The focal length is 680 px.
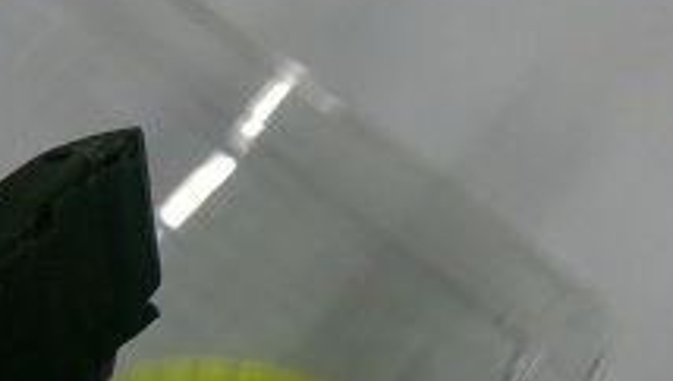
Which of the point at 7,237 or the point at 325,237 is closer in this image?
the point at 7,237

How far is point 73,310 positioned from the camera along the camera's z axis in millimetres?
77

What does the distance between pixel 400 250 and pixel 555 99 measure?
7.5 cm

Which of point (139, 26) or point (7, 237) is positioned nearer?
point (7, 237)

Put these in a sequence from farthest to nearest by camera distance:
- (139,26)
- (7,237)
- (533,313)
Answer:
(139,26) > (533,313) > (7,237)

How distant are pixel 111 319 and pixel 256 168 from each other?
0.147m

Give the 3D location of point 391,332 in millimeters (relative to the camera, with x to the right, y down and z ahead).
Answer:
(18, 44, 216)

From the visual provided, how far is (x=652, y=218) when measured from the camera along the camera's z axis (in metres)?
0.218

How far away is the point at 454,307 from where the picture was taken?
216mm

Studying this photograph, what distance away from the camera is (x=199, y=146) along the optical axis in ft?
0.762

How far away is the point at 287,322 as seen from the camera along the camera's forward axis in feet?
0.715

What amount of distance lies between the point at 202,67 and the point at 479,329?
12.7cm

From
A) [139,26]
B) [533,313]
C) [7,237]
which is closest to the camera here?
[7,237]

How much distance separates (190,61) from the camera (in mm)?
239

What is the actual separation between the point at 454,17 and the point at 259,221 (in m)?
0.098

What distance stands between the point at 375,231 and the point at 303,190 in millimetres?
27

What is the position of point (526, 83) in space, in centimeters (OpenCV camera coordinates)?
(6.7, -3.7, 23.0)

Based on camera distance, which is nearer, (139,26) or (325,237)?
(325,237)

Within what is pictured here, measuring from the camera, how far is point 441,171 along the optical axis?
22.5 centimetres

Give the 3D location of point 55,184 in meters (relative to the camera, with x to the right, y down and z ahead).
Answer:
(-0.030, -0.001, 0.079)

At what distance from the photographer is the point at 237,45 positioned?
9.42 inches

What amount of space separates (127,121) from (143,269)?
6.07 inches

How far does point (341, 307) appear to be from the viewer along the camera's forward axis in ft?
0.715
